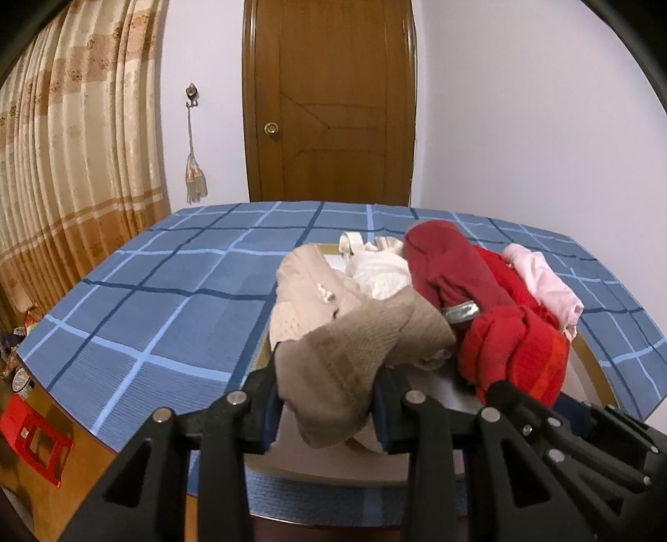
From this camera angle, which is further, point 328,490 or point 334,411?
point 328,490

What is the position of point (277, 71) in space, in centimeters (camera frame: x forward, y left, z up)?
(88.0, 23.4, 101.8)

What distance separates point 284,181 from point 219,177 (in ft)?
1.091

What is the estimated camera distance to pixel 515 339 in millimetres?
99

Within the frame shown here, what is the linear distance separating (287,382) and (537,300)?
244mm

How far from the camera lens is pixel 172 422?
0.062 m

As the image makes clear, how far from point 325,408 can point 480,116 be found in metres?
1.241

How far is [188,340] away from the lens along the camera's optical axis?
0.707 feet

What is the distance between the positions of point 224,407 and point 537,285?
0.932 feet

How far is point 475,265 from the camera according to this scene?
156mm

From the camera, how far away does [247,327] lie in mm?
234

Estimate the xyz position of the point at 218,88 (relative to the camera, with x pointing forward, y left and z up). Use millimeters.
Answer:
(854, 509, 930)

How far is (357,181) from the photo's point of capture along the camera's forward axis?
129.8 cm

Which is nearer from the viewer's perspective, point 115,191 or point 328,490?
point 328,490

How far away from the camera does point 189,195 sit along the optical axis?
3.601 feet

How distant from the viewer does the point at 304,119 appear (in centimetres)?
105.5

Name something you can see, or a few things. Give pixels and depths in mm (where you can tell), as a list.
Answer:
- red plastic stool (15, 419)
- tassel (194, 175): 1051 mm
- patterned beige curtain (62, 166)
- brown wooden door (329, 104): 1035 mm
- blue checked tablecloth (146, 292): 281 mm
- beige knitted garment (347, 354): 95 mm

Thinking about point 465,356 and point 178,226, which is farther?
point 178,226
